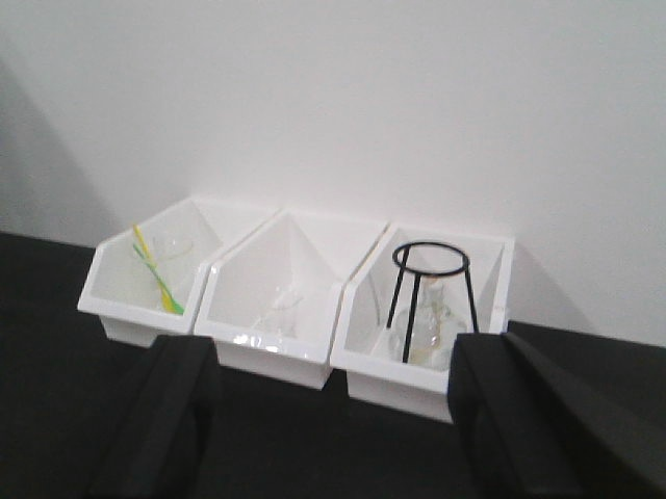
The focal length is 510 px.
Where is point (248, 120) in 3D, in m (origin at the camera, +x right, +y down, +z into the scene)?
(-0.116, -0.155, 0.706)

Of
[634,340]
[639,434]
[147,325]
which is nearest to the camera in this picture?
[639,434]

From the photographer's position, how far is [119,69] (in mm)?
746

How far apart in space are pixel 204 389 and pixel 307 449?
1.373 feet

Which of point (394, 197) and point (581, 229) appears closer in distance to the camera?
point (581, 229)

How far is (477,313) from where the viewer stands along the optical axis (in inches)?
24.62

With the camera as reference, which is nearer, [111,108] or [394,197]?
[394,197]

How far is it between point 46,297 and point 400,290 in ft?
1.66

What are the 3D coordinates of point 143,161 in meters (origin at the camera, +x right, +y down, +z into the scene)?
(-0.291, -0.111, 0.796)

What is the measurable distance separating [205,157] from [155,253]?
16.1 centimetres

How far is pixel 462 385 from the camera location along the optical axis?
102 mm

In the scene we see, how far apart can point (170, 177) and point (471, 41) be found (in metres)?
0.47

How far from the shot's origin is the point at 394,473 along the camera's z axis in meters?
0.46

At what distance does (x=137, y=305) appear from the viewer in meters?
0.66

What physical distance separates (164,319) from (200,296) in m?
0.05

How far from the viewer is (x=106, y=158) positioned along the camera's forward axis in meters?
0.82

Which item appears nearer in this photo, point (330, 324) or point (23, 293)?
point (330, 324)

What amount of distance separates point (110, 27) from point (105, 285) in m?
0.36

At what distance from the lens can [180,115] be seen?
2.431 feet

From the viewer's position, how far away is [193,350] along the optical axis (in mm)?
105

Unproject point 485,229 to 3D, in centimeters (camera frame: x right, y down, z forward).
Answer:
(19.1, -0.6, 65.1)

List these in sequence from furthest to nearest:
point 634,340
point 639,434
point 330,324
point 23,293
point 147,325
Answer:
point 23,293 → point 634,340 → point 147,325 → point 330,324 → point 639,434

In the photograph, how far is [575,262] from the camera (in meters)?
0.63
